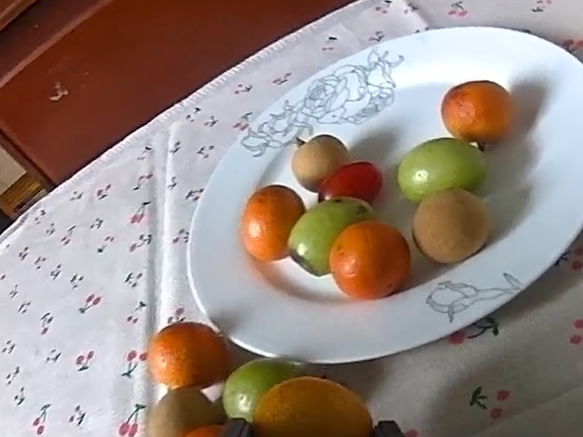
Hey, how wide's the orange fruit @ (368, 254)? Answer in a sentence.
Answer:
The orange fruit @ (368, 254) is approximately 2.9 centimeters in width.
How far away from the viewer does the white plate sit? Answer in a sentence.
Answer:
The white plate lies at roughly 31.0 centimeters from the camera.
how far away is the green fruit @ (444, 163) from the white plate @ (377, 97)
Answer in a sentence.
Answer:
The distance from the white plate @ (377, 97) to the green fruit @ (444, 163) is 10.5 centimeters.
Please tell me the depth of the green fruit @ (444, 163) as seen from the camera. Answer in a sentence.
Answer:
By my estimate, the green fruit @ (444, 163) is 22.2 centimeters from the camera.
